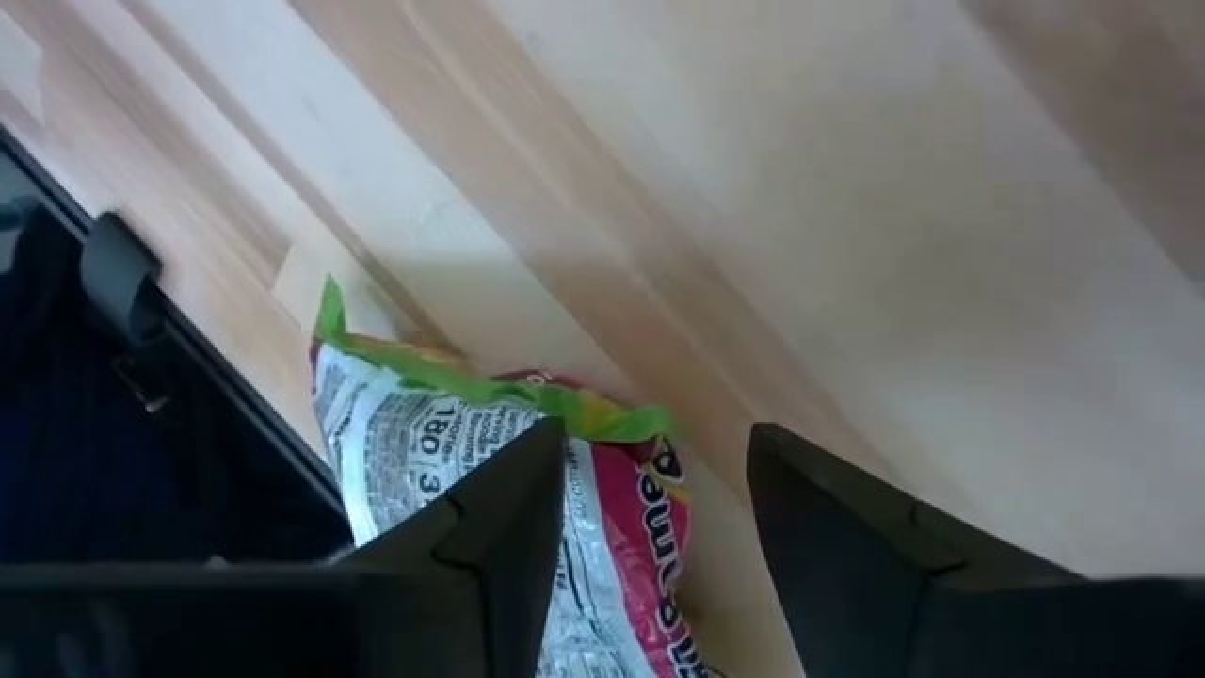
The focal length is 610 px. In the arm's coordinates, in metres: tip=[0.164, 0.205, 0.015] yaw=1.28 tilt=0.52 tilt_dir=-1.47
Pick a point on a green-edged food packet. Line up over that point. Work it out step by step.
Green-edged food packet: at (401, 437)
Where the gripper would land: (710, 374)
Error right in the picture ≈ -0.055 m
Error up in the picture ≈ -0.012 m
Picture right, in the arm's axes = (cos(yaw), sin(yaw)) = (cos(1.28), sin(1.28)) = (0.287, 0.958)
Picture up, in the arm's axes = (-sin(yaw), cos(yaw)) = (-0.958, 0.287)
Move = error right * picture right + error up * picture up = -0.055 * (0.287, 0.958) + (-0.012) * (-0.958, 0.287) = (-0.004, -0.056) m
New position = tip + move = (0.164, 0.205) + (-0.004, -0.056) = (0.160, 0.149) m
Distance to move = sqrt((-0.004)^2 + (-0.056)^2) = 0.056 m
Lined up before the move (within 0.02 m)? 0.056 >= 0.02, so no
